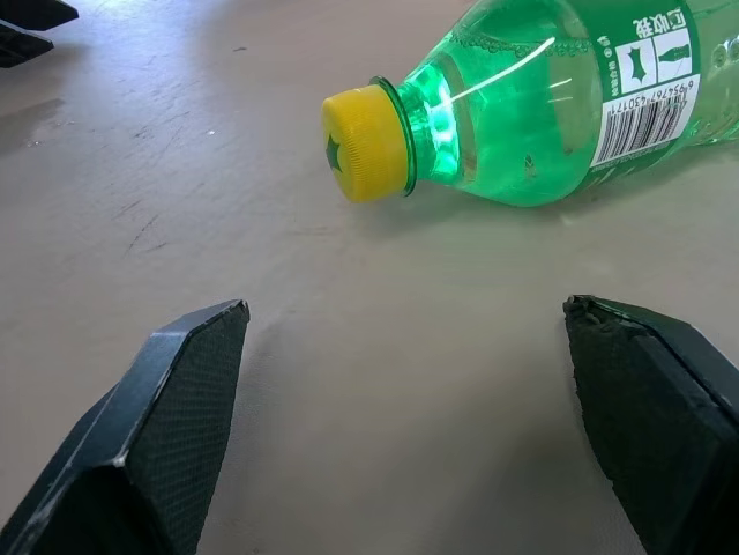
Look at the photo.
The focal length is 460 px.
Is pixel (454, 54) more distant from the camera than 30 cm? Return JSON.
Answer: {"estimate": false}
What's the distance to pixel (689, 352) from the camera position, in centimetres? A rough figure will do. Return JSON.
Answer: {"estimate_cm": 7}
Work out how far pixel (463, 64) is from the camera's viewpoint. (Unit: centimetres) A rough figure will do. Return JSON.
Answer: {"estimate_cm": 12}
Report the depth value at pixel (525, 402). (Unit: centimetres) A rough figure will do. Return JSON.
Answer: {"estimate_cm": 9}
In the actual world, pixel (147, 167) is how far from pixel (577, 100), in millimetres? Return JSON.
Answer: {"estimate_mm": 154}
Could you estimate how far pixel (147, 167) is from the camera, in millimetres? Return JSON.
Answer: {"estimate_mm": 179}
